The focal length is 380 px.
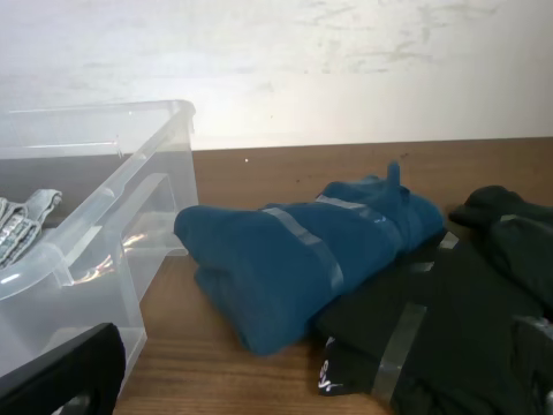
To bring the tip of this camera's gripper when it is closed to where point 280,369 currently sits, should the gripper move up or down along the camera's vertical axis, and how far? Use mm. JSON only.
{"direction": "down", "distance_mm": 82}

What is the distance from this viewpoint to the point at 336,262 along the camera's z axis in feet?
0.878

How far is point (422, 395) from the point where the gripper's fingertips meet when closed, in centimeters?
15.0

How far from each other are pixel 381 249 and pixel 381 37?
14.28 inches

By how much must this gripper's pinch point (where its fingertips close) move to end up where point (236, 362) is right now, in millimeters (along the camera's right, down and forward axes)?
(-35, 80, 182)

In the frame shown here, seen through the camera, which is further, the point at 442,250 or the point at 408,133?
the point at 408,133

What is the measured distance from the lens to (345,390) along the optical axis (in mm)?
234

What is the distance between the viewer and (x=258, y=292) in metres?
0.247

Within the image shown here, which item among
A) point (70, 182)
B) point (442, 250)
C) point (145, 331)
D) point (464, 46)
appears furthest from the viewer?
point (464, 46)

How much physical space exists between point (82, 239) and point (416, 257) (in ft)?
0.758

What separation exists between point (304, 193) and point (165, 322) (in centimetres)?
23.9

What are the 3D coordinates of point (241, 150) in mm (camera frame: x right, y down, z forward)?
(-57, -94, 624)

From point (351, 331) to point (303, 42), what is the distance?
436mm

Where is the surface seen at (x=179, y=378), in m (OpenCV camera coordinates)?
(-0.069, 0.122, 0.272)

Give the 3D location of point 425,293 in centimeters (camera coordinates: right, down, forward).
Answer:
(10.0, 5.8, 24.4)

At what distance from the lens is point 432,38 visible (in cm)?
50.4

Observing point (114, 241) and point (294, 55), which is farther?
point (294, 55)

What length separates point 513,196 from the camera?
35.5 cm

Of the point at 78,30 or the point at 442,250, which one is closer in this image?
the point at 442,250

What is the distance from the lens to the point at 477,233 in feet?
1.089

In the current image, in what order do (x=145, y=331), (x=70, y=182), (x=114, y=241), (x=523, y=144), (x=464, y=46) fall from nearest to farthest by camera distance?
(x=114, y=241) < (x=145, y=331) < (x=70, y=182) < (x=464, y=46) < (x=523, y=144)

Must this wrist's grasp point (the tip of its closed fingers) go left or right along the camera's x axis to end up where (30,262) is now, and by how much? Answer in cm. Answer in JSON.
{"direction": "left", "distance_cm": 12.5}

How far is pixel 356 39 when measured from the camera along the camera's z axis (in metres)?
0.519

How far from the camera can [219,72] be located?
1.872 ft

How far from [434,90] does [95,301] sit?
51.7 cm

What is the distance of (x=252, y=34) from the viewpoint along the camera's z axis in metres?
0.534

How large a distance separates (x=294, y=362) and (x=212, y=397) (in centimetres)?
6.0
